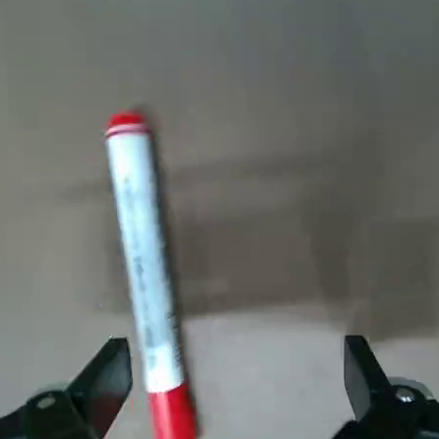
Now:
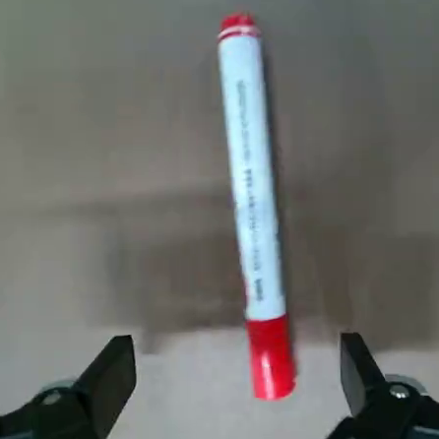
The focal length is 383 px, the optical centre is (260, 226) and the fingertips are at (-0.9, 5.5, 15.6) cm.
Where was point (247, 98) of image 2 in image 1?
[133, 190]
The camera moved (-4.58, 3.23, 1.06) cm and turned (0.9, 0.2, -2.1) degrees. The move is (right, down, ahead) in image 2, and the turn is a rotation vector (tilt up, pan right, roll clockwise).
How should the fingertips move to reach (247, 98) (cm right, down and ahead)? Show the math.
In image 1: (133, 190)
Lens distortion: small
With the camera's turn undone = (133, 190) rotated by (-0.9, -0.2, 2.1) degrees = (133, 191)
Shift in x = 133 - 247 = -114 px
Pixels from centre = 133 - 260 = -127 px
Depth = (focal length * move right - pixels from centre * move ahead) / shift = (383 * (-4.58) - (-127) * 1.06) / (-114) = (-1754.14 - (-134.62)) / (-114) = -1619.52 / (-114) = 14.2 cm
Right of the camera = (x - centre x) * depth / focal length = (247 - 260) * 14.2 / 383 = -0.5 cm
Down from the camera = (y - centre y) * depth / focal length = (98 - 226) * 14.2 / 383 = -4.7 cm
From the fingertips = (right, down, depth) - fingertips = (-0.5, -4.7, 14.2) - (-0.9, 5.5, 15.6) = (0.4, -10.2, -1.4) cm
Between the fingers? no
